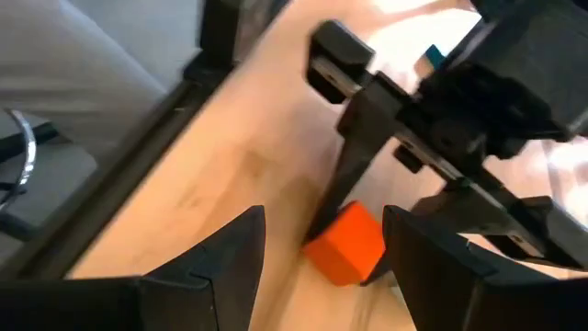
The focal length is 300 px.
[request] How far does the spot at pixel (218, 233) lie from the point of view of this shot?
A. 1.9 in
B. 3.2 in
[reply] B
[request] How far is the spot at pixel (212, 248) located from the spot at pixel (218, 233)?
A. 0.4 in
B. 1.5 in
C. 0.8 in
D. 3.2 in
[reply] A
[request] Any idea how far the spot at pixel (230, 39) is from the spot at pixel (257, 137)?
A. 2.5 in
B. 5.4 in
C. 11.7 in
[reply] A
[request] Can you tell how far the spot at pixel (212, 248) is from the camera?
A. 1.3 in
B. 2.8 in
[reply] B
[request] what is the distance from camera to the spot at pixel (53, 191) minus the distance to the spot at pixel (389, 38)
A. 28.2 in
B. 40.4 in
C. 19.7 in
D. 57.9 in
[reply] C
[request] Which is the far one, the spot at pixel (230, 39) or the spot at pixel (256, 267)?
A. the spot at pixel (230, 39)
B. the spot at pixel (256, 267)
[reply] A
